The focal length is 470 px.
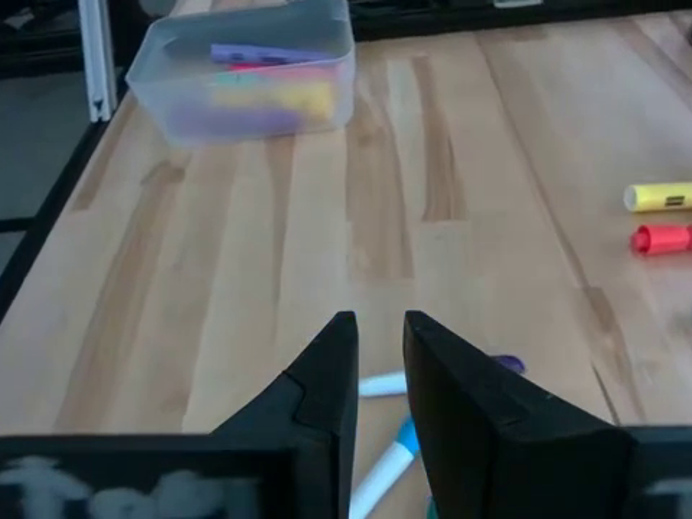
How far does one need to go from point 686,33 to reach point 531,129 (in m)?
0.228

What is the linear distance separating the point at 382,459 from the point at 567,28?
1.579 feet

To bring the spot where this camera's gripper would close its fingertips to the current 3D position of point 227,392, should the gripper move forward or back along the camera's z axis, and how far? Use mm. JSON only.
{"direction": "forward", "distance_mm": 151}

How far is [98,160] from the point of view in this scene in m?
0.415

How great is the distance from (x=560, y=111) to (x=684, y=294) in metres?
0.193

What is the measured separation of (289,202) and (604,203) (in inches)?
8.82

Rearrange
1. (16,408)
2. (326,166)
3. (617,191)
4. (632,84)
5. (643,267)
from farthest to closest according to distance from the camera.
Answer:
(632,84), (326,166), (617,191), (643,267), (16,408)

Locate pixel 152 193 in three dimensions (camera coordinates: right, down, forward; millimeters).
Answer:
(-156, -53, 377)

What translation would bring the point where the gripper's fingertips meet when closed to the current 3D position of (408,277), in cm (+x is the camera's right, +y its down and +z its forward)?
(3.0, -0.7, 19.1)

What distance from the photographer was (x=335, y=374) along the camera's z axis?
0.074m

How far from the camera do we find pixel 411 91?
44.0 centimetres

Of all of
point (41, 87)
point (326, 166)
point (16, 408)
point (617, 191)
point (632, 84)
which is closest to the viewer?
point (16, 408)

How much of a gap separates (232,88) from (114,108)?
0.171 m

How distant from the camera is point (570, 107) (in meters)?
0.401

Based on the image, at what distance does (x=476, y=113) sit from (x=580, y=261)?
6.84 inches

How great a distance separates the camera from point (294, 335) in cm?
28.0

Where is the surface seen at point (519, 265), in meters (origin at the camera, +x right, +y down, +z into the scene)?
(0.109, 0.004, 0.297)

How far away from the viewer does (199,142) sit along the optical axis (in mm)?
410

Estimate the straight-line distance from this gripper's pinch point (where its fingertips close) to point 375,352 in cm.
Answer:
16.2

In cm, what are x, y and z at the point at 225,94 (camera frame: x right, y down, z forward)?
(-9.6, -13.2, 37.4)

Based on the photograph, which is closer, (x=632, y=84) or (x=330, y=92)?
(x=330, y=92)

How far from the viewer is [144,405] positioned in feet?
0.851

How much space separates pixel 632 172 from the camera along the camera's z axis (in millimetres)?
343

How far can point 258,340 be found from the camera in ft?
0.918

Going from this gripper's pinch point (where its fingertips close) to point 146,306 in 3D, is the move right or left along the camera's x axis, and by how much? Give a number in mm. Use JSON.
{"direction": "left", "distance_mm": 139}

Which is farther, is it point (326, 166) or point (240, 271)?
point (326, 166)

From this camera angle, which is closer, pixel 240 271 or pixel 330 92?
pixel 240 271
